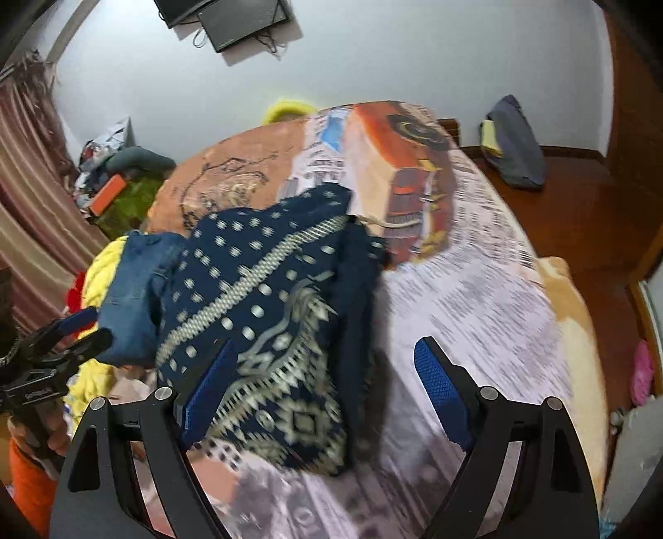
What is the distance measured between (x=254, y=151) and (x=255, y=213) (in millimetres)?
414

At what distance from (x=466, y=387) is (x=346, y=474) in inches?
5.95

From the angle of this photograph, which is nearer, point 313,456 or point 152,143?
point 313,456

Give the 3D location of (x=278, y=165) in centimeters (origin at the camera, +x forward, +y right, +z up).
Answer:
(52.3, -9.9, 23.9)

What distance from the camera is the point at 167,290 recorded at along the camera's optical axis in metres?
0.330

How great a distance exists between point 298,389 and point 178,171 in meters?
0.677

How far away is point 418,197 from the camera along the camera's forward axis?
1.219 feet

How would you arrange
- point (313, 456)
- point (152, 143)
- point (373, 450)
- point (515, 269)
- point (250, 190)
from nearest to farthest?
point (313, 456) → point (373, 450) → point (515, 269) → point (250, 190) → point (152, 143)

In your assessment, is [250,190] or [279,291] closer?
[279,291]

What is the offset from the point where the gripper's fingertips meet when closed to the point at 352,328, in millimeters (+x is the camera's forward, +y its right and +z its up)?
(49, 20, -2)

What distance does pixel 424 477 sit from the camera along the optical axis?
0.136 meters

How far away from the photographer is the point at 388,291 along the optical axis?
0.829ft

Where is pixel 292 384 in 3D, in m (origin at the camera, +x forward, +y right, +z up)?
(0.160, -0.021, -0.074)

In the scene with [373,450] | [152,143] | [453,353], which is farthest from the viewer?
[152,143]

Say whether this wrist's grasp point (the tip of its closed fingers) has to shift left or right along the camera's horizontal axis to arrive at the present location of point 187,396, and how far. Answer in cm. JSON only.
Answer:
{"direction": "left", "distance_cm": 4.4}

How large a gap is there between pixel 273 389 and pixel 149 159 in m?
1.687

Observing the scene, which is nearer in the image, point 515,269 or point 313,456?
point 313,456

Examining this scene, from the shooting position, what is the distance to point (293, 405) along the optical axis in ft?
0.479

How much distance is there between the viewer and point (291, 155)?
1.699 feet

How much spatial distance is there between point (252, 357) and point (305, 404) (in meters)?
0.054

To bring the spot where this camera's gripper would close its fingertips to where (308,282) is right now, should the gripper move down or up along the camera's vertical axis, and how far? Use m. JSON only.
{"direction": "up", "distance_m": 0.030}

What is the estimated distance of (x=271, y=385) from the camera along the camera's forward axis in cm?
16.0

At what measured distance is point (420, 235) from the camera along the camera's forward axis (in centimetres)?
31.9

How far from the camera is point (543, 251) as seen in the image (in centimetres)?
73.6

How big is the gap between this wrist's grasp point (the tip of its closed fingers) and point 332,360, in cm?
3.4

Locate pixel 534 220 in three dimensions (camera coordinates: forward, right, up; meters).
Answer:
(0.827, 0.930, 0.236)

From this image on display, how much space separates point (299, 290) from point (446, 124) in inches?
26.20
